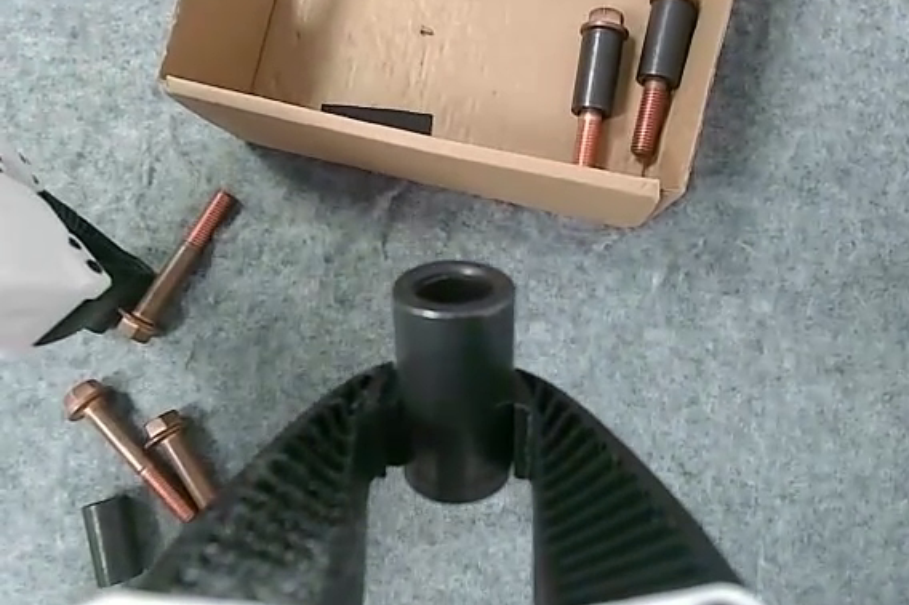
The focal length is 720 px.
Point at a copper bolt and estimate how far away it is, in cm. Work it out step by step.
Position in the image: (136, 325)
Endpoints: (128, 336), (235, 200)
Apparent size = √((235 − 128)² + (336 − 200)²) = 173 px
Physical size ≈ 7.3 cm
Depth = focal length × physical size / apparent size = 720 × 7.3 / 173 = 30.4 cm
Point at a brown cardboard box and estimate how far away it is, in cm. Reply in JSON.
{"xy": [445, 13], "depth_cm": 33.0}
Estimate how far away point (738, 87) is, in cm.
31.8
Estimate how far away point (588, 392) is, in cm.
30.8
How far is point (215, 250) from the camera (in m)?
0.328
